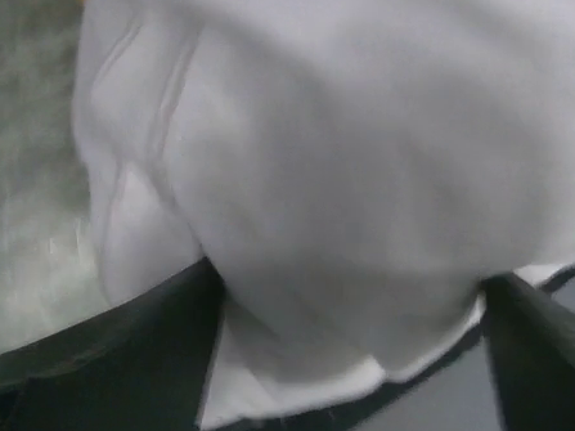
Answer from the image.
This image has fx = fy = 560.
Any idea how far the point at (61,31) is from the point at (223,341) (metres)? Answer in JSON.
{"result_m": 0.161}
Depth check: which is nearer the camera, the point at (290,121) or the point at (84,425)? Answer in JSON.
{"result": "point at (84,425)"}
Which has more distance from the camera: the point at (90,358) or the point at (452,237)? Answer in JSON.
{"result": "point at (452,237)"}
